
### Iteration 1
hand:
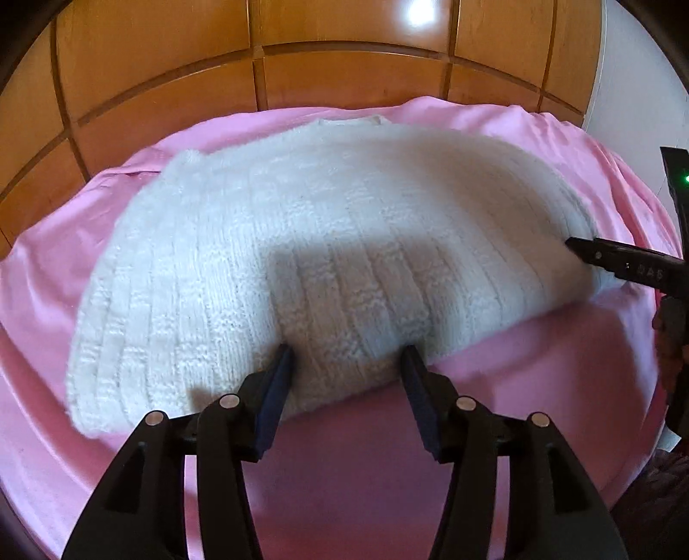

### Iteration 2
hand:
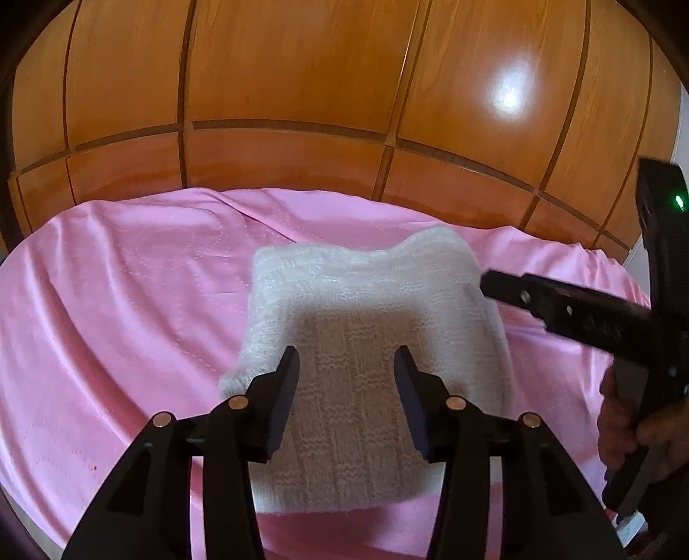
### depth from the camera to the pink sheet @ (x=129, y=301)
About 241 mm.

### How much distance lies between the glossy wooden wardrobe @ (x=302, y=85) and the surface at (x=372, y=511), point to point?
About 572 mm.

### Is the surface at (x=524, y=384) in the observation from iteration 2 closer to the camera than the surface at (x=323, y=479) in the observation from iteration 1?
No.

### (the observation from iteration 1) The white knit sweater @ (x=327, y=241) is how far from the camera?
About 139 mm.

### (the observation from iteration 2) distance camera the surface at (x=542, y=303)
About 133 mm.

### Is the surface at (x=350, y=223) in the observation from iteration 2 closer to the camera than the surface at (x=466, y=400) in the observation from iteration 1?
No.

